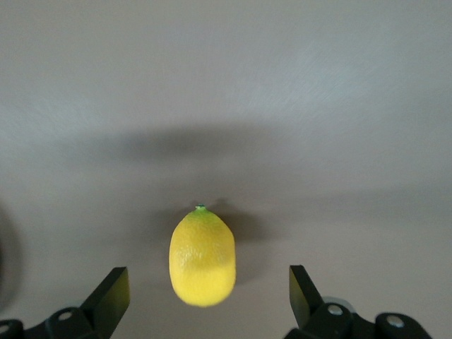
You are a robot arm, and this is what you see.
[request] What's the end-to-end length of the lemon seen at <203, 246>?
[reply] 9.1 cm.
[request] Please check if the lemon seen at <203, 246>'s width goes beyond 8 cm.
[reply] No.
